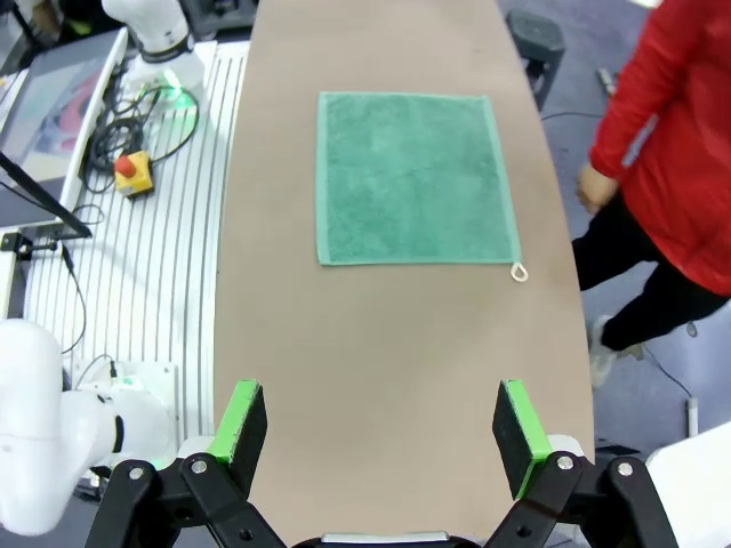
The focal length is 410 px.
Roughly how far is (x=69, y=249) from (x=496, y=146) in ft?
3.027

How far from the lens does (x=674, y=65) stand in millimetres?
496

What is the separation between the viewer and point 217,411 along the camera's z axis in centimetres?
56.4

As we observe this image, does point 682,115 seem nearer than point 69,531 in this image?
Yes

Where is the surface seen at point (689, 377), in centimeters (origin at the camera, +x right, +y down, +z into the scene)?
(155.3, 44.8, 153.5)

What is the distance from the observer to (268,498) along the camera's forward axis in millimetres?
533

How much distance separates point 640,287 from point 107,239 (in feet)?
6.675

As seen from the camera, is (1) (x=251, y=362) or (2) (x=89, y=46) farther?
(2) (x=89, y=46)

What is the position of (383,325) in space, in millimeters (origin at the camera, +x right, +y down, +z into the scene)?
(23, 62, 616)

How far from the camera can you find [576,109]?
192.6 centimetres

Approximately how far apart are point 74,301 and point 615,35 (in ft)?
10.956

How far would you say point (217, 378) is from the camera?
1.892ft

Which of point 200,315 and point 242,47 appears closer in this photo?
point 200,315

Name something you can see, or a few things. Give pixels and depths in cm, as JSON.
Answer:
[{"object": "towel", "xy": [414, 176], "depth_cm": 69.0}, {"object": "emergency-stop button", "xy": [130, 170], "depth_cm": 72.8}]

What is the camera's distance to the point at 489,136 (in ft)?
2.390

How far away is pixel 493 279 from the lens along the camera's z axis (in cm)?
65.0

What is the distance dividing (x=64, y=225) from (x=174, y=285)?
318mm

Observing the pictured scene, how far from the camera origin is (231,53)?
0.928 metres
